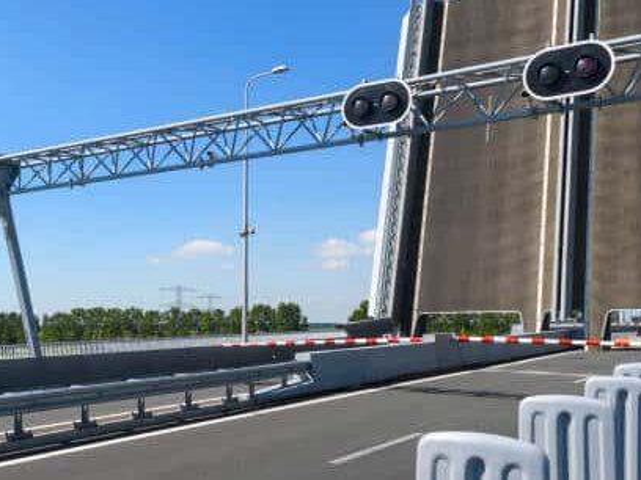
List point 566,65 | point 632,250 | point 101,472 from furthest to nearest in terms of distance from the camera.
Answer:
point 632,250, point 566,65, point 101,472

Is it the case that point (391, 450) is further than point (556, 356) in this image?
No

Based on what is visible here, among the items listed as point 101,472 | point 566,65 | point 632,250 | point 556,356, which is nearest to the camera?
point 101,472

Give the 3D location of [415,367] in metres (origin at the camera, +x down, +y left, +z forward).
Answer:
(3.38, -2.51, 22.17)

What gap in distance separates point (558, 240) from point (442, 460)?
3858cm

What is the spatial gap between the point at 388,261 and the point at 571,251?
9.19m

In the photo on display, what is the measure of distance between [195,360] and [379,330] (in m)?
16.9

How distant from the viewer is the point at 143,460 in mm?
9482

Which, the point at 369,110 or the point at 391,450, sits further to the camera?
the point at 369,110

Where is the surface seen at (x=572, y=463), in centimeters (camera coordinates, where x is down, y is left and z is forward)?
(67, -75, 248)

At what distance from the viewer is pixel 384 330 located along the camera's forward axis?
1613 inches

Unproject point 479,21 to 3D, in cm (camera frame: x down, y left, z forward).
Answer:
(-1094, -797, 4184)

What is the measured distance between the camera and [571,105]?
1822 cm

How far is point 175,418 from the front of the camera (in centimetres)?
1306

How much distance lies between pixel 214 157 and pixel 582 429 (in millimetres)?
21841

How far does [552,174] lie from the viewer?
3960 cm

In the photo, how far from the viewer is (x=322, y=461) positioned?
30.3ft

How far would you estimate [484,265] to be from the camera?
40803 millimetres

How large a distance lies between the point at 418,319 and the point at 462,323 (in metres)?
13.3

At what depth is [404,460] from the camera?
30.7 ft

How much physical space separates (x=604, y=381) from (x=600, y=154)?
122 ft

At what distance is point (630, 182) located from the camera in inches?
1483

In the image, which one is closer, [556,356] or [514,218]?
[556,356]
